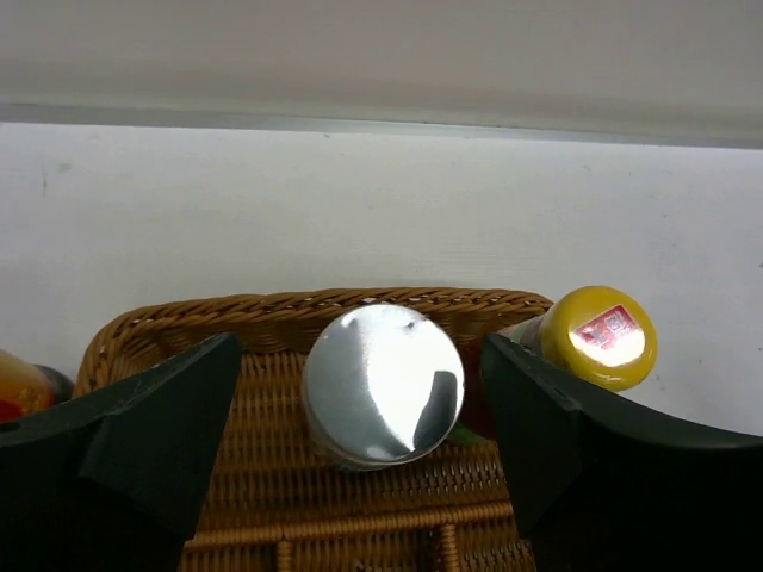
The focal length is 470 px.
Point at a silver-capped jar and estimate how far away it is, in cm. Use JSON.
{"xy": [383, 375], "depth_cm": 16.6}
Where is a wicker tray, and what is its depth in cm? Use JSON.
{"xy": [281, 511], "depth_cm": 27.7}
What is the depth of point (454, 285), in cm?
36.8
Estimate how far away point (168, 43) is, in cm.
36.7
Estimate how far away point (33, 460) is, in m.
0.062
